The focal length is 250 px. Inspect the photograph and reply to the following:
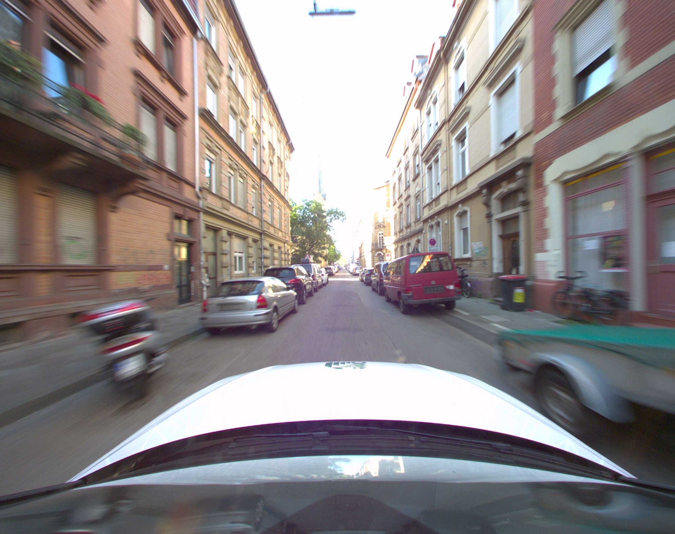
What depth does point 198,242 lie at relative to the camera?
10.8 m

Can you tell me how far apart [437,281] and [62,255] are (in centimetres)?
941

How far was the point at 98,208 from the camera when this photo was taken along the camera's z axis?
660 centimetres

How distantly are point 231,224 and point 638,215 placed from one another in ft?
49.8

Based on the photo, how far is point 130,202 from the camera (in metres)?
7.34

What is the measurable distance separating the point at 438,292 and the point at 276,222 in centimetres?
1827

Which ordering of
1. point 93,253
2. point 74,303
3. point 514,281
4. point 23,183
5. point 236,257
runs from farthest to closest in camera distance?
point 236,257 → point 514,281 → point 93,253 → point 74,303 → point 23,183

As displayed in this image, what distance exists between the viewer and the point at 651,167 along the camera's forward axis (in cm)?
514

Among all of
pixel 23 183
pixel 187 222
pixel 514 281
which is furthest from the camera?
pixel 187 222

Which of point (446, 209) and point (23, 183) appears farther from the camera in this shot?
point (446, 209)

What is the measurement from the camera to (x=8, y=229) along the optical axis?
15.8 ft

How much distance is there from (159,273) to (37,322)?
3.64m

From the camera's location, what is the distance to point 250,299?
580cm

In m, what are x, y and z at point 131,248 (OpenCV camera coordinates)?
(-6.17, -0.49, 7.39)

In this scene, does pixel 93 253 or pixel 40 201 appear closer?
pixel 40 201

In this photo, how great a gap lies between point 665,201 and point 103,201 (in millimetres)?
12453

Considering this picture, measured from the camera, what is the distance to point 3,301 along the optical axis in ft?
15.1

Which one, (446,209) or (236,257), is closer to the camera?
(446,209)

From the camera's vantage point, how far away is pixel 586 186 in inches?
255

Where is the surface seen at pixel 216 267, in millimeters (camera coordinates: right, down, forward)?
(-6423, 79, 12926)

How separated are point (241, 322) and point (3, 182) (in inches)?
200

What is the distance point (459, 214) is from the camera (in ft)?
41.9

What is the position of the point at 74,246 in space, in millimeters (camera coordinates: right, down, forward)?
(-6351, -440, 5984)
